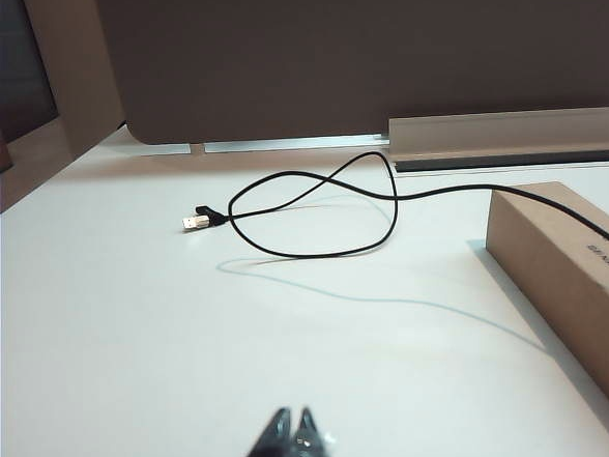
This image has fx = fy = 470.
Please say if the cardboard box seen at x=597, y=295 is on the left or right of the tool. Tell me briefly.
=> Right, as far as I can tell.
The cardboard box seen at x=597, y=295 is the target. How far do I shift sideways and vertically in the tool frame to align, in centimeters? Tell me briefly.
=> Shift 17.0 cm right and 9.8 cm down.
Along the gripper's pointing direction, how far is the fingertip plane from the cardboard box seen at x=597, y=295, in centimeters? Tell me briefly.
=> It's 18.1 cm.
